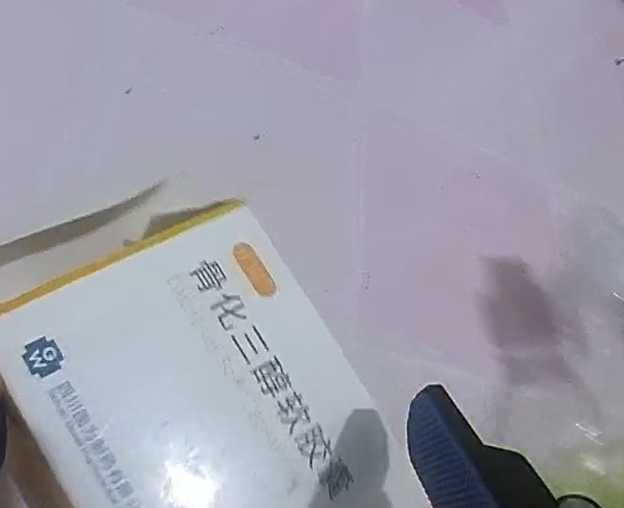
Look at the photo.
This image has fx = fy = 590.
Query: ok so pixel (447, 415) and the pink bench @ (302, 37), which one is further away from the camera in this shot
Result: pink bench @ (302, 37)
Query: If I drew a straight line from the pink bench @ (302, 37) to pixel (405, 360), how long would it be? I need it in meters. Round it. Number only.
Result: 0.12
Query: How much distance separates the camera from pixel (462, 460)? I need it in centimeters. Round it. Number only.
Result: 10
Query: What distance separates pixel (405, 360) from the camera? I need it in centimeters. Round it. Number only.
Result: 17
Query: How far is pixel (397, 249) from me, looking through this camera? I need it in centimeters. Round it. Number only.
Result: 19
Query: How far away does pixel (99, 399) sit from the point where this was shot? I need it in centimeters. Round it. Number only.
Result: 10
